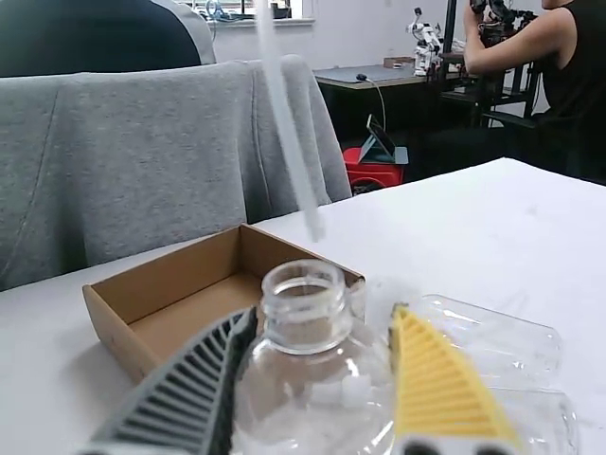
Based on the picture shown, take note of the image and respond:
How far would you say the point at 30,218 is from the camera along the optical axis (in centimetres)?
43.7

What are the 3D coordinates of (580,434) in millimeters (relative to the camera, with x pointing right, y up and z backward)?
(156, -116, -240)

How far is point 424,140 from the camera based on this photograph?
175.3cm

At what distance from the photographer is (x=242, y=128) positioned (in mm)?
504

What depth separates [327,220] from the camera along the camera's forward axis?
20.40 inches

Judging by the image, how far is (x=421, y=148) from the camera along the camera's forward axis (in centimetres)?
175.7

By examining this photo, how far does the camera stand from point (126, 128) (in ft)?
1.405

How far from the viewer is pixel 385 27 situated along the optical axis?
2216mm

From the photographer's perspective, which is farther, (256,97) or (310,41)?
(310,41)

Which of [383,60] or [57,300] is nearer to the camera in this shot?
[57,300]

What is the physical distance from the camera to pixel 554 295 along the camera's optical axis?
35.8cm

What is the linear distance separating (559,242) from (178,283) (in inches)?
14.87

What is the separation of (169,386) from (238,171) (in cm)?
43.1

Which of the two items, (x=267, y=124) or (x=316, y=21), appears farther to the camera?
(x=316, y=21)

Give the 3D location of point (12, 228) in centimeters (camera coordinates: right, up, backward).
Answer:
(-29.5, -0.1, -43.5)

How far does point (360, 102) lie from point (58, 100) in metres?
1.522

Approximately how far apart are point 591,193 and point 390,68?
1.633 metres
